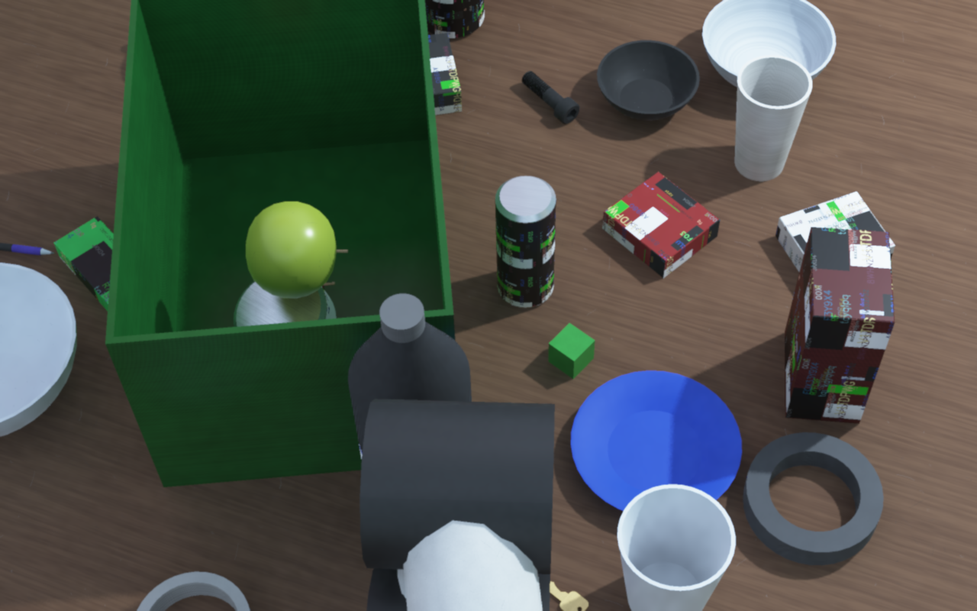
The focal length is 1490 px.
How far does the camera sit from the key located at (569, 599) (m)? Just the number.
1.21
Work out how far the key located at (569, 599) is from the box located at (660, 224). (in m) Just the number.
0.39
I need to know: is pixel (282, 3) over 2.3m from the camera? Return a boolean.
False
